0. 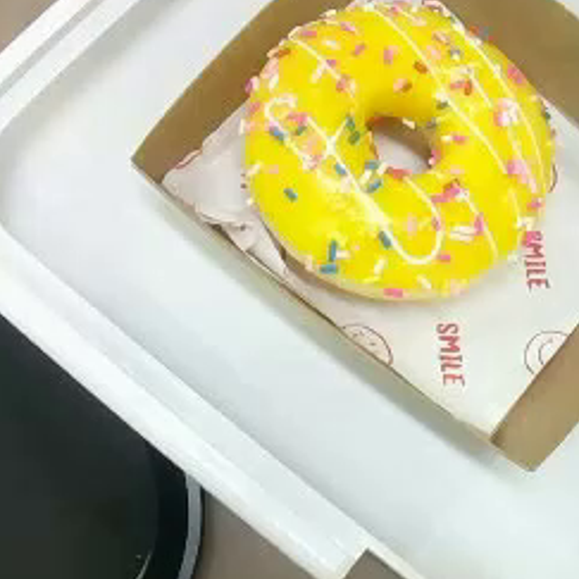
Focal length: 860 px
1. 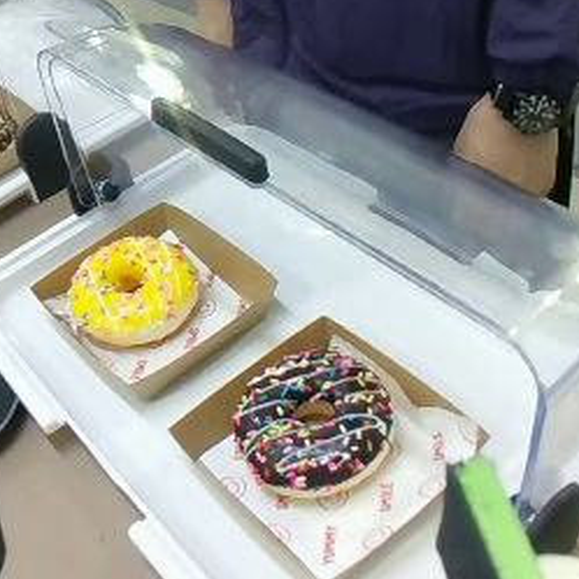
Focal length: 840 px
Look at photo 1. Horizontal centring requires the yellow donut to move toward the right.
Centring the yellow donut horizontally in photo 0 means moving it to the left.
